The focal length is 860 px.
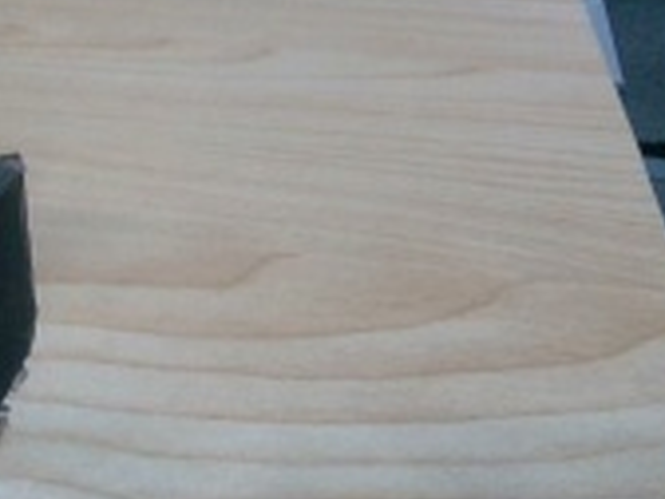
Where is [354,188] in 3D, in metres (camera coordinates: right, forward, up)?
(0.005, 0.214, 0.016)

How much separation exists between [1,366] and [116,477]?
0.064m

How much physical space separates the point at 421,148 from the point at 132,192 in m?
0.077

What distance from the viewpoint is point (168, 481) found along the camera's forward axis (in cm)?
14.8

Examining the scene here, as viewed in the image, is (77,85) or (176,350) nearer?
(176,350)

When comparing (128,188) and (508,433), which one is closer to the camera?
(508,433)

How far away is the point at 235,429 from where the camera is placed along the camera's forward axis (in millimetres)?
157

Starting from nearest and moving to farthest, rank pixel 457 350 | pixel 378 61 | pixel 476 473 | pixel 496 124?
pixel 476 473 → pixel 457 350 → pixel 496 124 → pixel 378 61

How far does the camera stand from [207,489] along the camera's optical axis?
14.7cm

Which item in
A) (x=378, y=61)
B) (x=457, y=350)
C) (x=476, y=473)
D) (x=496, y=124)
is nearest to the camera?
(x=476, y=473)

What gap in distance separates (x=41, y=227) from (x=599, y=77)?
17.3 centimetres

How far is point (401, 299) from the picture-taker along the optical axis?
0.607 feet

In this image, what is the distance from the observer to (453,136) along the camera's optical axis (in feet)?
0.772

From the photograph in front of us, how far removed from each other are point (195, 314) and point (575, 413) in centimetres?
7.6

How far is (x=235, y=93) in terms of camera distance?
24.5cm

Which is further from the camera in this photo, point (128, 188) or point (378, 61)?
point (378, 61)

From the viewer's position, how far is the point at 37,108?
0.232 meters

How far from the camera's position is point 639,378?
17.3 centimetres

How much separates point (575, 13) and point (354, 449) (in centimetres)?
20.6

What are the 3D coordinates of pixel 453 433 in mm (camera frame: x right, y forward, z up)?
(21, 160, -33)

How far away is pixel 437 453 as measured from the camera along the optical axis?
15.6 cm

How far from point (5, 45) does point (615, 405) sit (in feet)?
0.663

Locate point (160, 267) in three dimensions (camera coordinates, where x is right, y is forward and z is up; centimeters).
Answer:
(-3.8, 18.8, -0.4)
